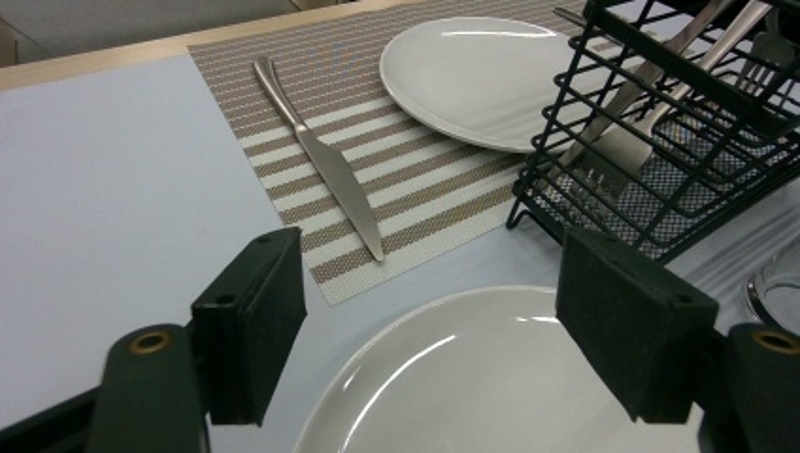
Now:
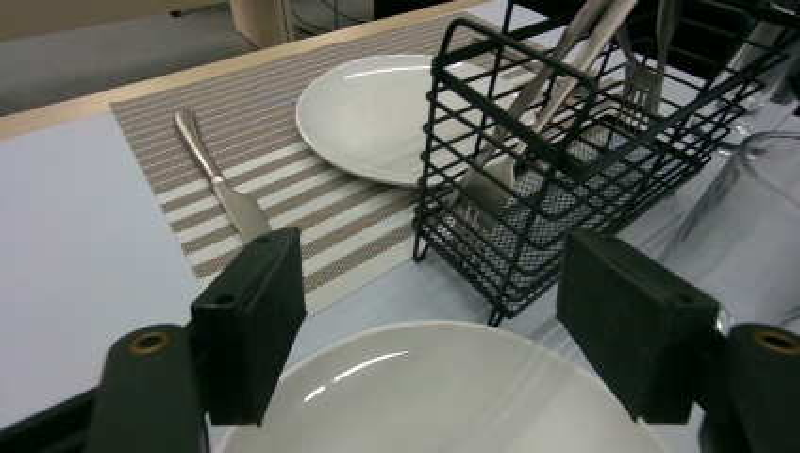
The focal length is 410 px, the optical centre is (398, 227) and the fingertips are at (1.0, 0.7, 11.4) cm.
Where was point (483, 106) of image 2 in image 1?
[650, 53]
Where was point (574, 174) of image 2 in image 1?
[766, 130]
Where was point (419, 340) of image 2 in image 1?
[512, 309]
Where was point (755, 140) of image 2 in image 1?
out of view
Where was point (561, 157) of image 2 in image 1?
[756, 109]
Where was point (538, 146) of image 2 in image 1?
[725, 95]
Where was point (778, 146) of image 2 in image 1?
out of view
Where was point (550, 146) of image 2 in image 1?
[741, 96]
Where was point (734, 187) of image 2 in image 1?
out of view
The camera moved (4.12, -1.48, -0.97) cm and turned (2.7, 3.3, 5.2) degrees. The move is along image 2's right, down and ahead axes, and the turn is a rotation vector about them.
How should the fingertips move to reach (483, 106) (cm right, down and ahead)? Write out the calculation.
In image 1: (650, 53)
Lens distortion: small
Without the rotation = (650, 53) rotated by (-2.7, -3.3, -5.2) degrees = (599, 61)
Parallax in x = 599 - 483 = 116 px
Pixels from centre = 599 - 398 = 201 px
Depth = (focal length * move right - pixels from centre * move ahead) / parallax = (410 * 4.12 - 201 * (-0.97)) / 116 = (1689.2 - (-194.97)) / 116 = 1884.17 / 116 = 16.2 cm
Right of the camera = (x - centre x) * depth / focal length = (483 - 398) * 16.2 / 410 = 3.4 cm
Down from the camera = (y - centre y) * depth / focal length = (106 - 227) * 16.2 / 410 = -4.8 cm
Offset = (right, down, depth) - fingertips = (3.4, -4.8, 16.2) - (1.0, 0.7, 11.4) = (2.4, -5.5, 4.8) cm
If I closed now, would that point be between the fingertips? no
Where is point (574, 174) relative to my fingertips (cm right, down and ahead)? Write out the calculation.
In image 1: (766, 130)
Lens distortion: small
Without the rotation = (766, 130) rotated by (-2.7, -3.3, -5.2) degrees = (713, 124)
Parallax in x = 713 - 574 = 139 px
Pixels from centre = 713 - 398 = 315 px
Depth = (focal length * move right - pixels from centre * move ahead) / parallax = (410 * 4.12 - 315 * (-0.97)) / 139 = (1689.2 - (-305.55)) / 139 = 1994.75 / 139 = 14.4 cm
Right of the camera = (x - centre x) * depth / focal length = (574 - 398) * 14.4 / 410 = 6.2 cm
Down from the camera = (y - centre y) * depth / focal length = (174 - 227) * 14.4 / 410 = -1.9 cm
Offset = (right, down, depth) - fingertips = (6.2, -1.9, 14.4) - (1.0, 0.7, 11.4) = (5.2, -2.6, 3.0) cm
If I closed now, would that point be between the fingertips? no
